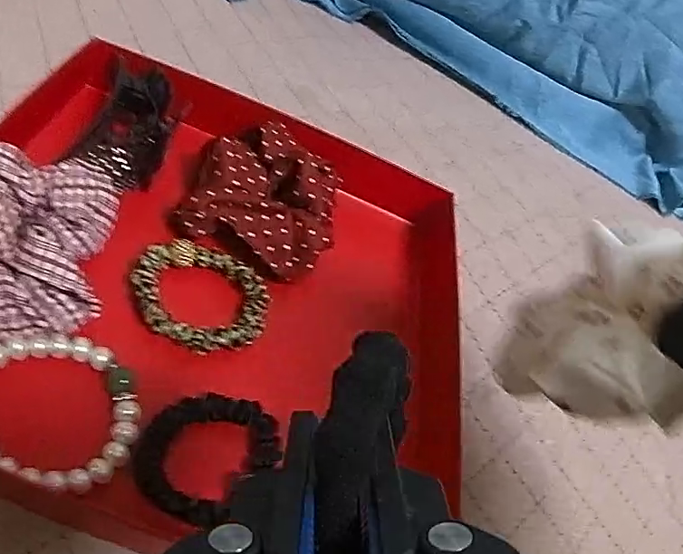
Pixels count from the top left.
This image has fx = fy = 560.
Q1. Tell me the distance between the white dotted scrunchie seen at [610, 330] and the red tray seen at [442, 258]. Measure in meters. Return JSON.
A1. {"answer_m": 0.148}

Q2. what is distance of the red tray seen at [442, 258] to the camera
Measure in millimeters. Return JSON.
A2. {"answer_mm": 302}

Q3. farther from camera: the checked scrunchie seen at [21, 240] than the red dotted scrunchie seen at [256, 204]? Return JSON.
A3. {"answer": false}

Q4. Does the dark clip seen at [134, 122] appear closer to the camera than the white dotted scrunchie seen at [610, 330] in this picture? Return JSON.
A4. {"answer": false}

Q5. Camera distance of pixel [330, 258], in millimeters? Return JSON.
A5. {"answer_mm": 296}

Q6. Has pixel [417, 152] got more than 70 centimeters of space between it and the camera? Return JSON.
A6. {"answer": false}

